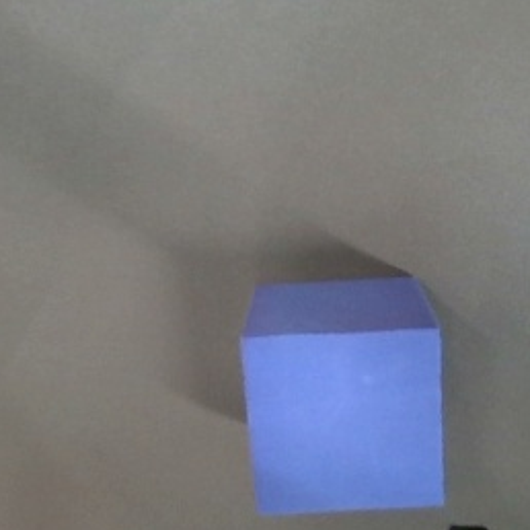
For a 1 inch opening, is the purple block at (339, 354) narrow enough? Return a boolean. false
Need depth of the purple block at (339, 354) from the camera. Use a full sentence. In this image, the depth of the purple block at (339, 354) is roughly 9.5 inches.
